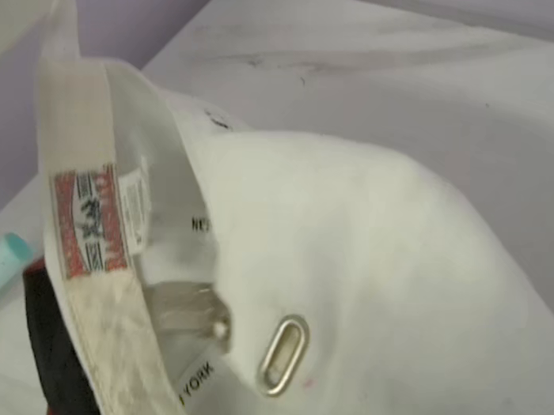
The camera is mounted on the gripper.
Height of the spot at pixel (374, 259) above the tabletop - 13.1 centimeters
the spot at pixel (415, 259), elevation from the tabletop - 12.8 centimeters
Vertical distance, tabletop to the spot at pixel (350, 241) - 13.5 centimeters
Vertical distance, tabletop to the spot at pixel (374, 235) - 13.3 centimeters
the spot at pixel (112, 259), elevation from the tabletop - 13.2 centimeters
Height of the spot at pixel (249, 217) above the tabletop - 14.3 centimeters
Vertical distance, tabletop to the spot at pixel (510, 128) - 0.0 centimeters
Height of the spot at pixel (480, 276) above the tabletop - 12.3 centimeters
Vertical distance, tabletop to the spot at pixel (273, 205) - 14.3 centimeters
